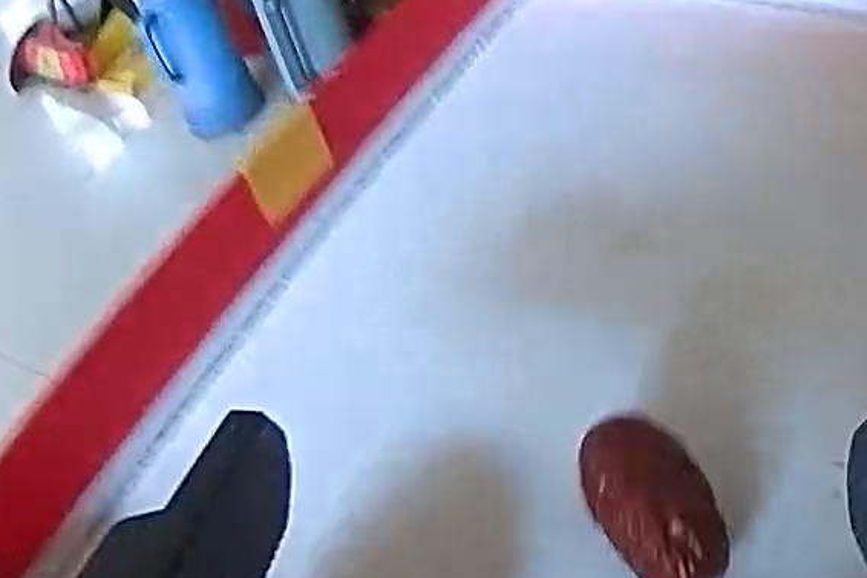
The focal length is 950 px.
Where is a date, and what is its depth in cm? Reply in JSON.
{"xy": [651, 526], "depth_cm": 13.2}
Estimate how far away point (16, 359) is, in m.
1.296
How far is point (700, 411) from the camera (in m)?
0.164
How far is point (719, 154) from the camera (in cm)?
21.5
